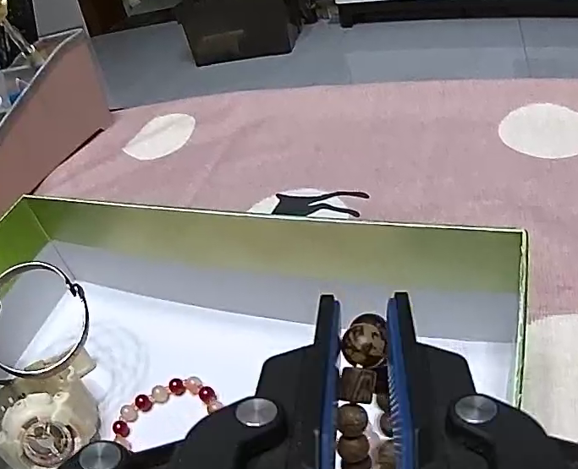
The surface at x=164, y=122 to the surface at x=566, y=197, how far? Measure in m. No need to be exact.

Roughly 0.35 meters in a straight line.

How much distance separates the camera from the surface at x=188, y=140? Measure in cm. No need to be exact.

That's 44 centimeters.

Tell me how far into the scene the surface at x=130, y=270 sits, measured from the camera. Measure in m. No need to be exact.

0.29 meters, roughly.

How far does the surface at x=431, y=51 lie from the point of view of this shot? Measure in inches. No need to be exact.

Roughly 58 inches from the viewpoint.

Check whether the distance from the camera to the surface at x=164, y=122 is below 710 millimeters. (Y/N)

Y

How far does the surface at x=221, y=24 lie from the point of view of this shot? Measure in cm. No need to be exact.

Close to 166 centimeters.

